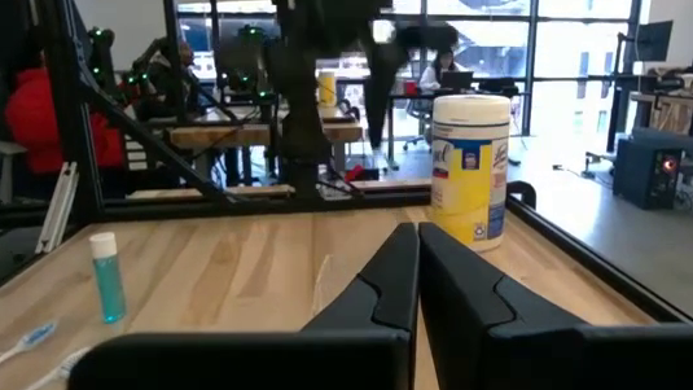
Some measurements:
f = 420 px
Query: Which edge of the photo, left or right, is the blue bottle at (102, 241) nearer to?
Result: Left.
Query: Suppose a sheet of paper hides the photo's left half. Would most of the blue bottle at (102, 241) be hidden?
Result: Yes.
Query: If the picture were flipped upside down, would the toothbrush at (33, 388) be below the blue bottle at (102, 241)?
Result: No.
